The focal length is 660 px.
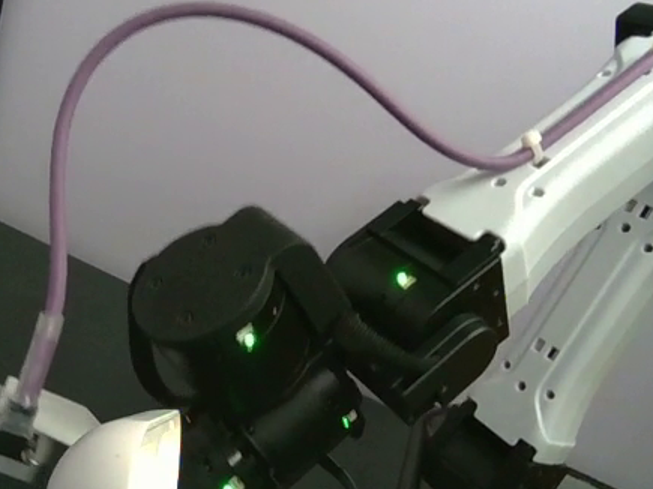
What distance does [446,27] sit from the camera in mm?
739

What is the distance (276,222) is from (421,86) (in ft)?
1.796

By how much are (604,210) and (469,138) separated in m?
0.417

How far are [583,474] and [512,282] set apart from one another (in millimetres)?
590

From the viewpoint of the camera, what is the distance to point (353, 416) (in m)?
0.292

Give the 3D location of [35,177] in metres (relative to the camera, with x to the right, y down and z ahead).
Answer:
(-0.412, -0.095, 0.874)

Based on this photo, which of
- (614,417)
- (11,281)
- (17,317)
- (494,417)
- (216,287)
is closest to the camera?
(216,287)

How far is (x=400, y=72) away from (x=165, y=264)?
0.565m

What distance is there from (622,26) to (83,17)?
0.658 meters

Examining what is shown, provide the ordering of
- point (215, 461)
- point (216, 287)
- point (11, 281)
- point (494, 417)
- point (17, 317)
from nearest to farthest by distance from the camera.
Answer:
point (216, 287) < point (215, 461) < point (494, 417) < point (17, 317) < point (11, 281)

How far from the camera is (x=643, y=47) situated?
14.94 inches

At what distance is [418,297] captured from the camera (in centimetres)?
29.3

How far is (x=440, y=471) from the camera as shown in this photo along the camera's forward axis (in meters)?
0.475

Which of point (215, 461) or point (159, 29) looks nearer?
point (215, 461)

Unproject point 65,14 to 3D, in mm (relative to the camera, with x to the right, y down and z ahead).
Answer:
(-344, -304, 821)

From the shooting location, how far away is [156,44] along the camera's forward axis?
2.639 feet

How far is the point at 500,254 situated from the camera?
30.2 centimetres

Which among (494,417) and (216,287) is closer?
(216,287)

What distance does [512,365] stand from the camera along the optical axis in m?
0.461

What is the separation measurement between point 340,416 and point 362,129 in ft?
1.749

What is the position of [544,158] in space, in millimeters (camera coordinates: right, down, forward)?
(104, -42, 339)

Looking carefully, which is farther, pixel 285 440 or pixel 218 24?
pixel 218 24

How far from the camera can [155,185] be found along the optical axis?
0.840m
